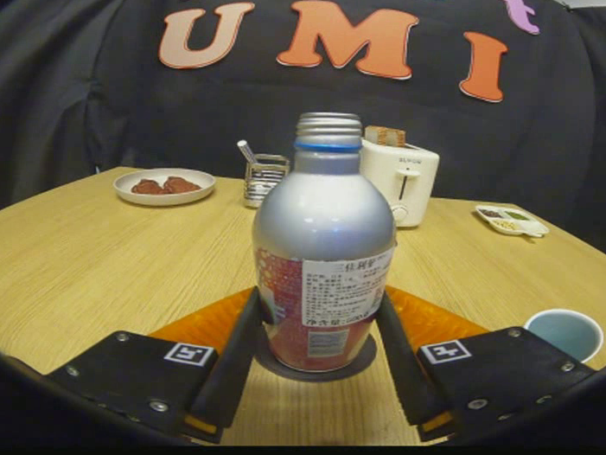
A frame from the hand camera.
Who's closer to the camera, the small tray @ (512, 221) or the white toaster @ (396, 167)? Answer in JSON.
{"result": "white toaster"}

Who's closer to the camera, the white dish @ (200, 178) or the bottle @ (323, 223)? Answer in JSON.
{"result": "bottle"}

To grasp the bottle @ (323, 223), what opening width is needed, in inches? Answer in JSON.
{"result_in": 2.2}

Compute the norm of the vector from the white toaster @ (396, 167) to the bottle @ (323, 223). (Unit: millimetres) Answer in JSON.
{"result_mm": 333}

